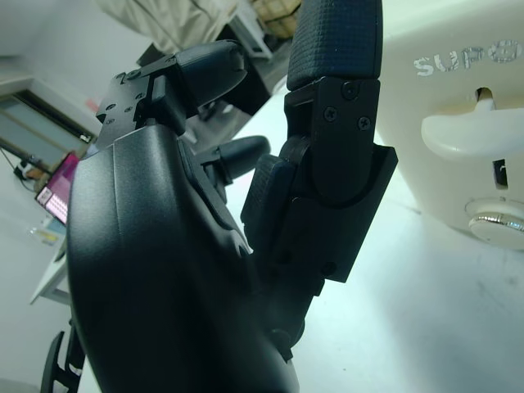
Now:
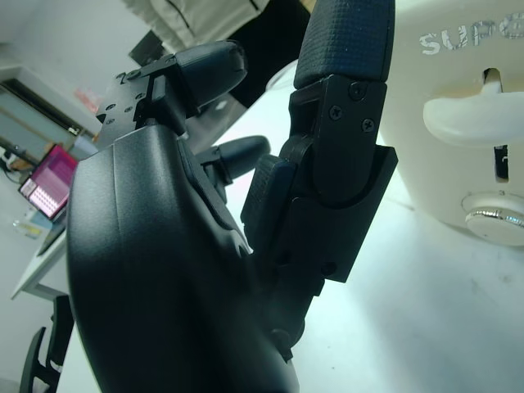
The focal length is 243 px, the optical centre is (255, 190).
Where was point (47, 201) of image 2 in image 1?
[62, 208]
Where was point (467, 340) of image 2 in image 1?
[475, 340]
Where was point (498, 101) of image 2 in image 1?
[492, 118]
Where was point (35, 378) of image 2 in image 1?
[55, 382]
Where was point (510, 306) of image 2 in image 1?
[516, 307]
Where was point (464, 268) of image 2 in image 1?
[471, 270]
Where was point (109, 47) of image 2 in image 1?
[117, 56]
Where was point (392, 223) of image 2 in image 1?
[399, 226]
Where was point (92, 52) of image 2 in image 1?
[101, 62]
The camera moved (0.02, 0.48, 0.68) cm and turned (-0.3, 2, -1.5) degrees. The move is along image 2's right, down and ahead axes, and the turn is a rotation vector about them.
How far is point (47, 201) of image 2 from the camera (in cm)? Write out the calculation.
Match in image 1: (62, 208)
Lens distortion: small
Corrected for the turn = (62, 208) rotated by (0.3, -2, 1.5) degrees = (47, 202)
Parallax in y = 202 - 201 = 1 px, too small to triangulate
Depth by eye ≈ 85.5 cm
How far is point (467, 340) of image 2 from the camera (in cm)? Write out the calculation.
Match in image 1: (475, 340)
Lens distortion: too large to triangulate
Depth by eye ≈ 11.7 cm
